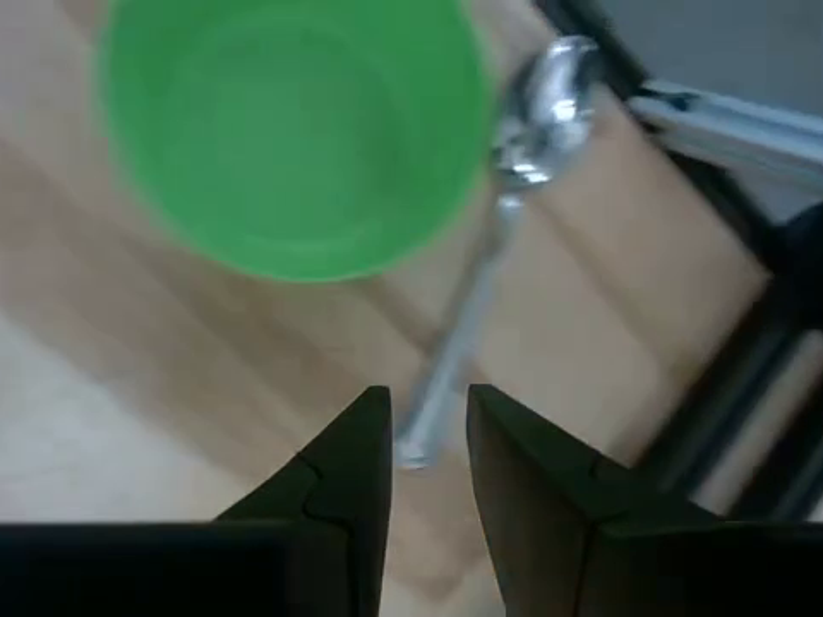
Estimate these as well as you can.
**Question:** Still short of the shiny metal spoon after the jaws advance 0.079 meters straight ahead?
**Answer:** yes

**Question:** I'm the arm. In my wrist camera, how far is the shiny metal spoon above or below where I'm pointing? Use metres. A rough figure will do. Number only. Count up as positive.
**Answer:** 0.05

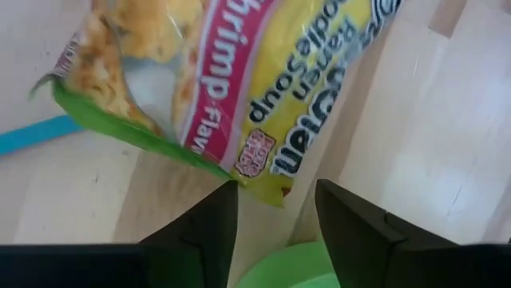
**Question:** I'm the arm. In my wrist camera, how far is the lime chili shrimp ramen packet above or below where I'm pointing? Use metres. A rough figure will do. Number only. Count up as positive.
**Answer:** 0.05

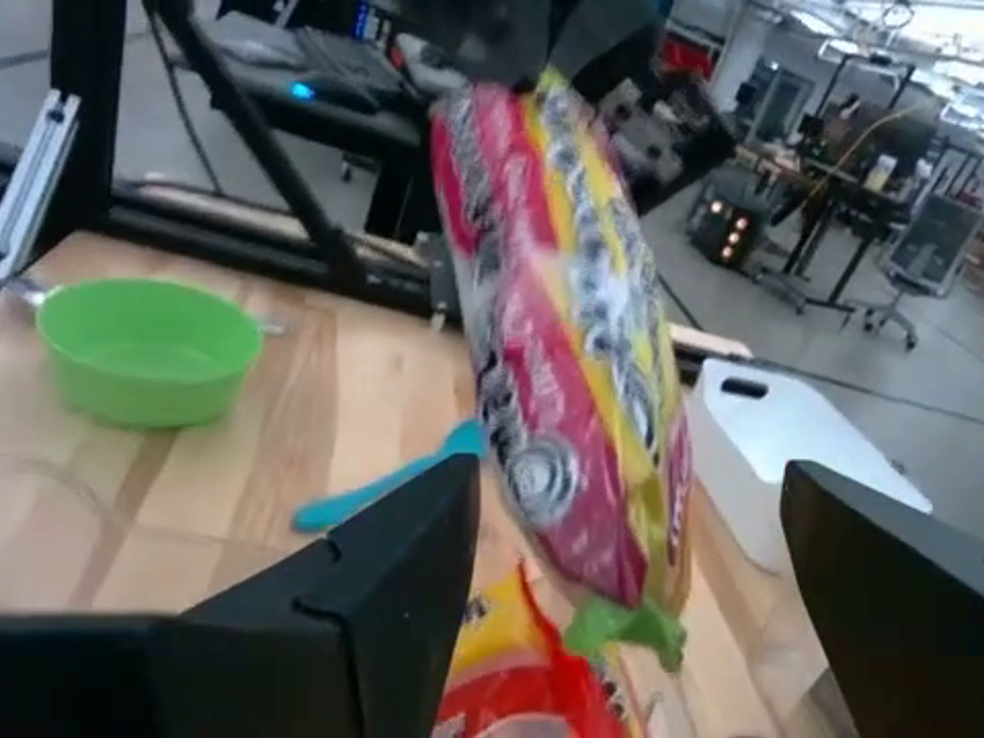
**Question:** I'm the arm. In my wrist camera, how far is the ramen packet at (579, 386) above or below where I'm pointing? Use metres. A rough figure will do. Number only. Use signs: + is up.
**Answer:** 0.01

